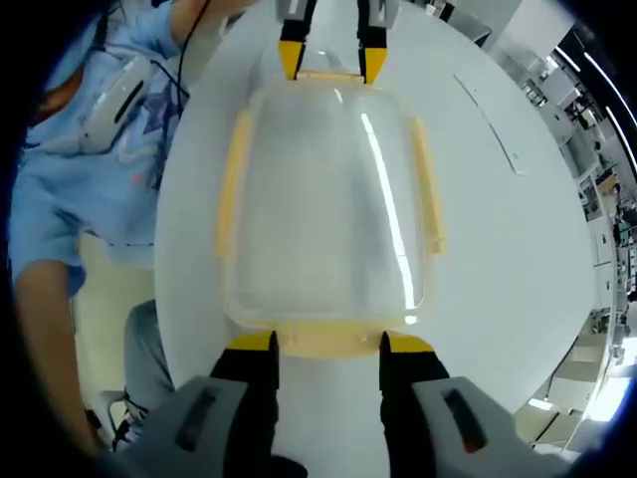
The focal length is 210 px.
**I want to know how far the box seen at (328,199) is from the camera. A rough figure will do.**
20 centimeters.

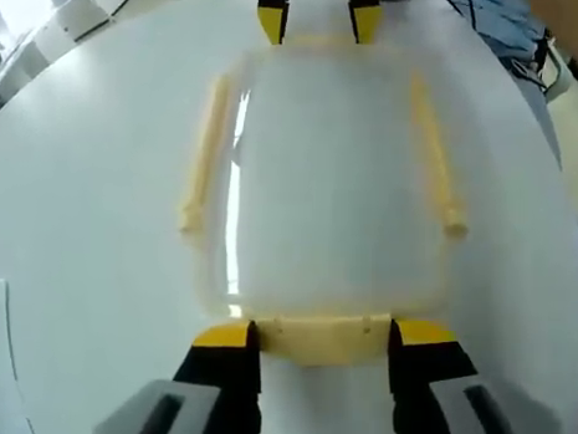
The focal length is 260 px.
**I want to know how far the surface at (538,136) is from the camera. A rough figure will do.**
14 centimeters.

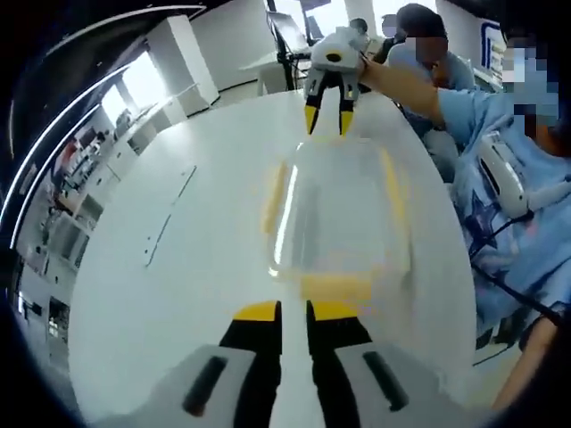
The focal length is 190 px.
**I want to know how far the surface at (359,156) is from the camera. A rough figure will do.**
34 centimeters.

